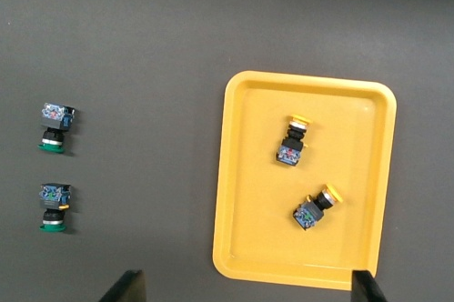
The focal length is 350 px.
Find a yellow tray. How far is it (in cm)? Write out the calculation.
Position in the image: (260, 244)
Opposite edges: (293, 284), (312, 76)
Span in pixels = sqrt((312 - 293)^2 + (284 - 76)^2) = 209 px
Real span: about 33.2 cm
Distance = focal length * real span / span in pixels = 350 * 33.2 / 209 = 55.6 cm
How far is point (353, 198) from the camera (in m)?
0.580
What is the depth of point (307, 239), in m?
0.591
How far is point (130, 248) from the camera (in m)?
0.610
